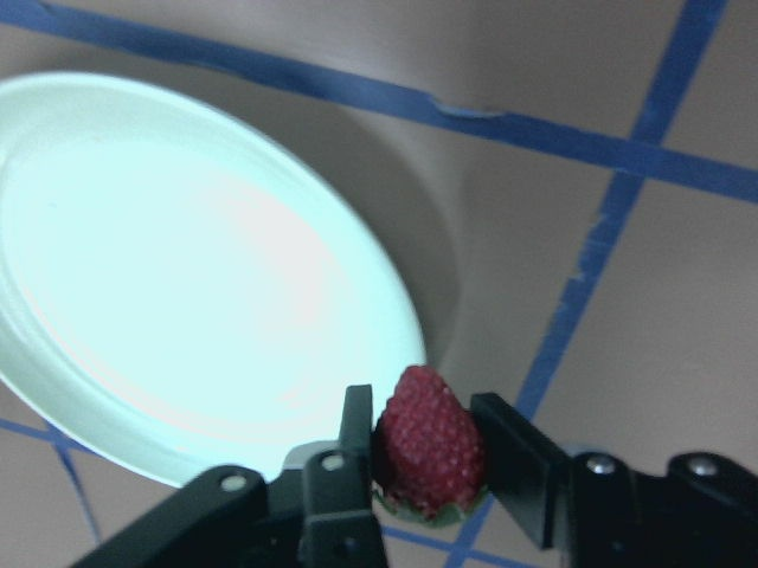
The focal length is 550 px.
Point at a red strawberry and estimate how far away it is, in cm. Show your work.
Location: (426, 444)
Edge pixels: (429, 367), (429, 520)
Size in pixels = 520 − 367 = 153 px
Actual size ≈ 3.8 cm
Distance = focal length × actual size ÷ size in pixels = 550 × 3.8 ÷ 153 = 13.7 cm
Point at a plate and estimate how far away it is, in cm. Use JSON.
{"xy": [154, 284], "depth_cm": 22.2}
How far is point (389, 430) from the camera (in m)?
0.137
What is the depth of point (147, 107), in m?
0.164
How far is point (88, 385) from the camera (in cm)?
26.2
